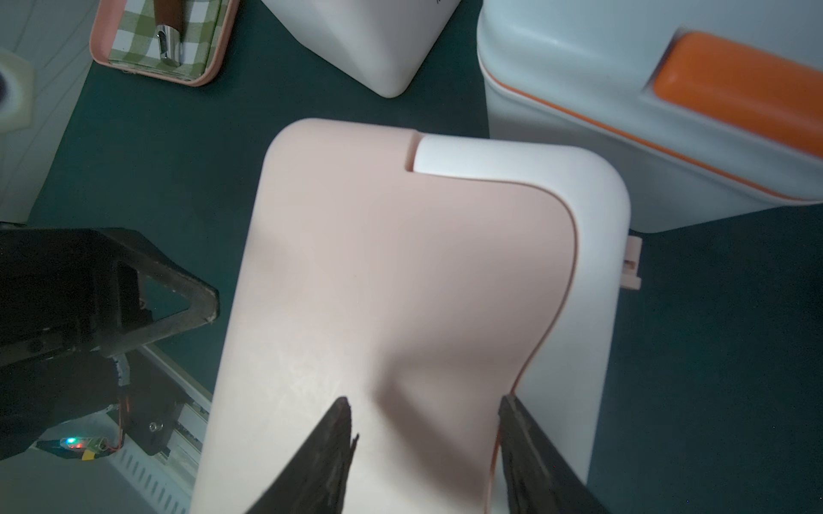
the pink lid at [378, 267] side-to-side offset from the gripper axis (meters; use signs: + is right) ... -0.017
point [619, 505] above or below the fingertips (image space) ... below
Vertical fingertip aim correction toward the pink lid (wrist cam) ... up
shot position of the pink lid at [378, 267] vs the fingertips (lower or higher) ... higher
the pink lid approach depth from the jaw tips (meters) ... 0.039
